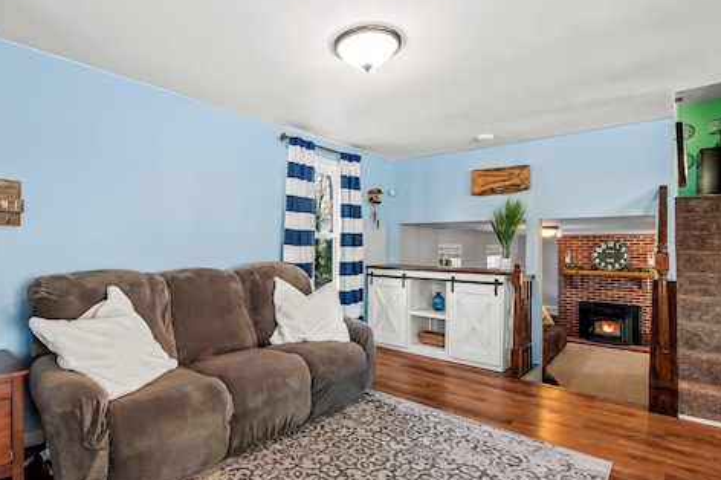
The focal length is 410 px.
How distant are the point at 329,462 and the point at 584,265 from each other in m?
7.37

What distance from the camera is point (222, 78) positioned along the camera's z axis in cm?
280

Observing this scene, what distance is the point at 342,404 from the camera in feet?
9.61

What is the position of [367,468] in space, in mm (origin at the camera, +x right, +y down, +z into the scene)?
(25, 1244, 2193)

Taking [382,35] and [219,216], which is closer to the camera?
[382,35]

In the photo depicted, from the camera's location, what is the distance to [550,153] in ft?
14.9

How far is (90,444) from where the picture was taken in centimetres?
157

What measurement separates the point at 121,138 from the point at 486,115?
299 cm

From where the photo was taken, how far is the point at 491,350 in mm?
4218

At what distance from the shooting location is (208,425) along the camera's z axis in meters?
1.96

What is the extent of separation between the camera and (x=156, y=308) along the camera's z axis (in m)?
2.50

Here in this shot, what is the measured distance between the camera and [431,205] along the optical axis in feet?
17.3

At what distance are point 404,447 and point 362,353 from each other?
79cm

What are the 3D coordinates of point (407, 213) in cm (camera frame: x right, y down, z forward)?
(57, -34, 547)

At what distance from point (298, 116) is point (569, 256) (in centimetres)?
659

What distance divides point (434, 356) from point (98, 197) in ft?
11.9

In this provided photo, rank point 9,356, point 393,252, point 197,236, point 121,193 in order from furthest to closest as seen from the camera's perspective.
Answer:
point 393,252, point 197,236, point 121,193, point 9,356

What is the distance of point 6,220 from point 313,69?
2090 mm

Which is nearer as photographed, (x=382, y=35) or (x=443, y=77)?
(x=382, y=35)

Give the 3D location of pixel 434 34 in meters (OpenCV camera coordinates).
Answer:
(0.39, -1.12, 2.33)

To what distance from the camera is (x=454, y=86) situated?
309cm

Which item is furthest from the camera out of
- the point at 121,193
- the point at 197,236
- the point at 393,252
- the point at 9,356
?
the point at 393,252

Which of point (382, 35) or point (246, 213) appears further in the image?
point (246, 213)
